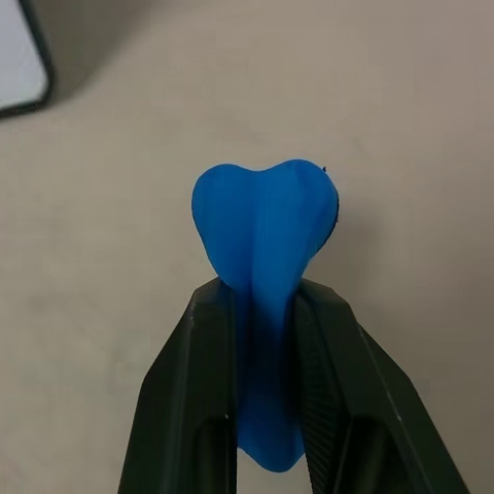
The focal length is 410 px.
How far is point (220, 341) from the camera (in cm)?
6.7
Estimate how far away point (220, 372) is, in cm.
6.2
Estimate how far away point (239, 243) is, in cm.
8.7
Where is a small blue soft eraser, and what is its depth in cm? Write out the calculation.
Position in the image: (268, 267)
Opposite edges: (265, 169), (265, 467)
Size in pixels = 467 − 169 = 298 px
Physical size ≈ 6.4 cm
Depth = focal length × physical size / size in pixels = 410 × 6.4 / 298 = 8.8 cm
